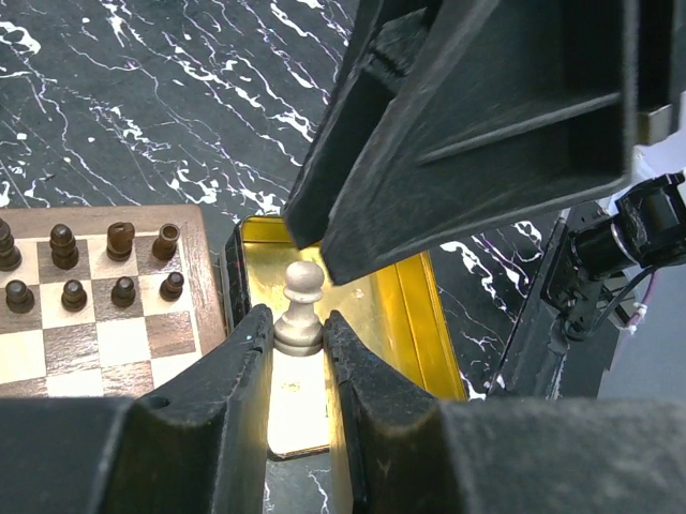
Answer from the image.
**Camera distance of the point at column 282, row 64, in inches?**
19.1

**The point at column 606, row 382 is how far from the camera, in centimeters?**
53.6

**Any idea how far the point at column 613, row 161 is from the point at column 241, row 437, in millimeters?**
110

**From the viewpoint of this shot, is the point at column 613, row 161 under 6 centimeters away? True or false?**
false

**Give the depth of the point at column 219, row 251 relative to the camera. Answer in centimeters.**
37.5

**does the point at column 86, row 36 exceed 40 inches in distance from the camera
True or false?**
false

